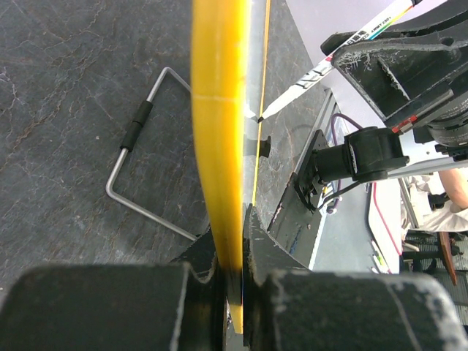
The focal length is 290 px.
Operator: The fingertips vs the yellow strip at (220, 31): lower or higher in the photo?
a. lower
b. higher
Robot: a
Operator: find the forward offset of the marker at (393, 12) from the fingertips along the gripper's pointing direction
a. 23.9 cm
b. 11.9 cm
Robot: b
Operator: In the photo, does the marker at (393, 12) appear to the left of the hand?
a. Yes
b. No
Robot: b
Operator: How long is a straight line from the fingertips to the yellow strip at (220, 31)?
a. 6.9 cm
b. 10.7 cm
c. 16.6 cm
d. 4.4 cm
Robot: b
